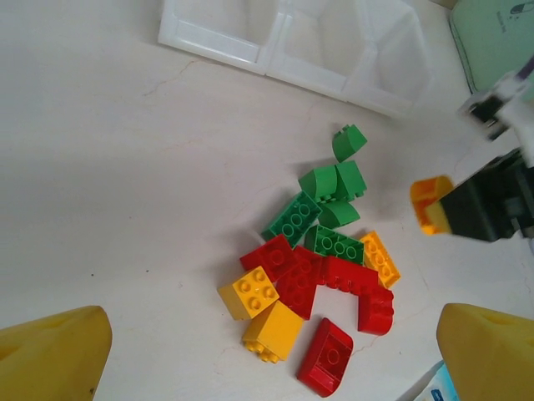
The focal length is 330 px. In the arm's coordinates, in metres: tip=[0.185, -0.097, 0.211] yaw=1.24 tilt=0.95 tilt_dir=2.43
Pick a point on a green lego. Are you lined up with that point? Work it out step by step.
Green lego: at (301, 213)
Going straight down, the gripper lands at: (155, 335)
Error right in the picture ~ 0.130 m
Error up in the picture ~ 0.119 m
Picture right, in the arm's axes = (cos(yaw), sin(yaw)) = (cos(1.24), sin(1.24)) = (0.325, 0.946)
Picture up, in the arm's axes = (-sin(yaw), cos(yaw)) = (-0.946, 0.325)
Move = error right * picture right + error up * picture up = 0.130 * (0.325, 0.946) + 0.119 * (-0.946, 0.325) = (-0.070, 0.162) m
New position = tip + move = (0.185, -0.097) + (-0.070, 0.162) = (0.115, 0.065) m
Length of the move = sqrt((-0.070)**2 + 0.162**2) = 0.176 m
Lined up (within 0.02 m)? 0.176 >= 0.02, so no
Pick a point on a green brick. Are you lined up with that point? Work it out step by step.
Green brick: at (349, 139)
Going straight down, the gripper lands at: (155, 335)
Error right in the picture ~ 0.192 m
Error up in the picture ~ 0.217 m
Picture right, in the arm's axes = (cos(yaw), sin(yaw)) = (cos(1.24), sin(1.24)) = (0.325, 0.946)
Picture up, in the arm's axes = (-sin(yaw), cos(yaw)) = (-0.946, 0.325)
Move = error right * picture right + error up * picture up = 0.192 * (0.325, 0.946) + 0.217 * (-0.946, 0.325) = (-0.143, 0.252) m
New position = tip + move = (0.185, -0.097) + (-0.143, 0.252) = (0.042, 0.155) m
Length of the move = sqrt((-0.143)**2 + 0.252**2) = 0.290 m
Lined up (within 0.02 m)? 0.290 >= 0.02, so no
